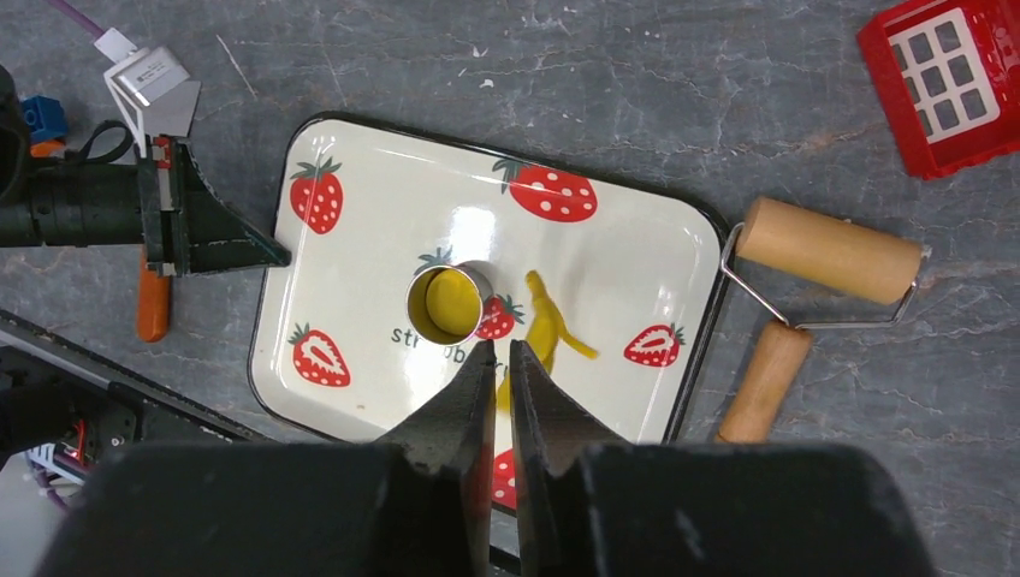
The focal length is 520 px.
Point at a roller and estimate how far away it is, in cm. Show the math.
Location: (848, 257)
Edges: (774, 420), (834, 219)
Size in pixels = √((834 − 774)² + (420 − 219)²) = 210 px
Real size ≈ 13.2 cm
Depth = focal length × real size ÷ size in pixels = 520 × 13.2 ÷ 210 = 32.7 cm
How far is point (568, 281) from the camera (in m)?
0.385
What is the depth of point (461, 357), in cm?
41.4
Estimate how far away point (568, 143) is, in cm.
37.8
